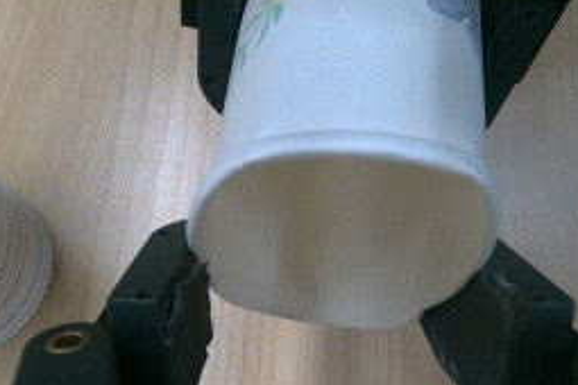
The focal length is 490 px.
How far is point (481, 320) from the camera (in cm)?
8.5
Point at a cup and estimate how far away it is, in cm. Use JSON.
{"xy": [343, 225], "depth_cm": 8.1}
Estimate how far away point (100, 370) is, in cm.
6.8
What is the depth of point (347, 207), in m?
0.077
